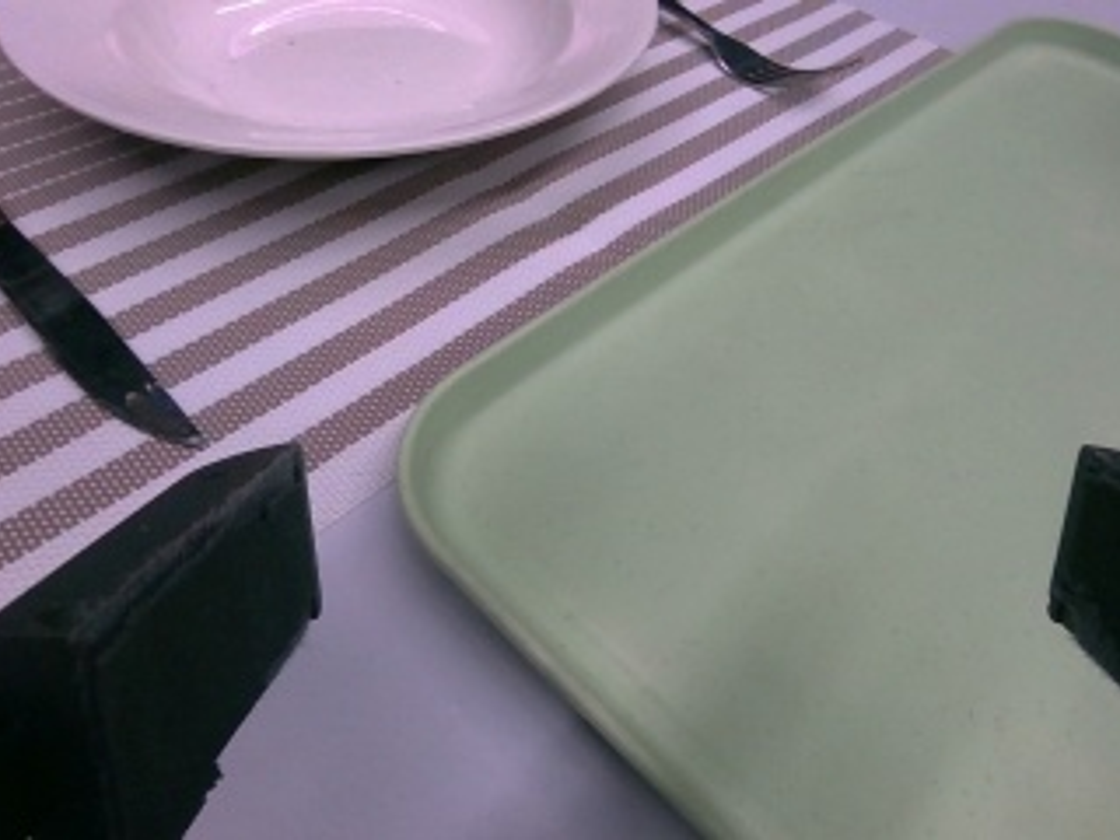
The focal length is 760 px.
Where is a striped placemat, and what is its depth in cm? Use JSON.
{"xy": [302, 285], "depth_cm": 21.6}
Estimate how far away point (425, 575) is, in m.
0.164
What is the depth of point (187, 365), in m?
0.194
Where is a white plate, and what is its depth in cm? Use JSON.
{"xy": [246, 78], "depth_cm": 26.6}
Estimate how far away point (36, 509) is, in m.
0.166
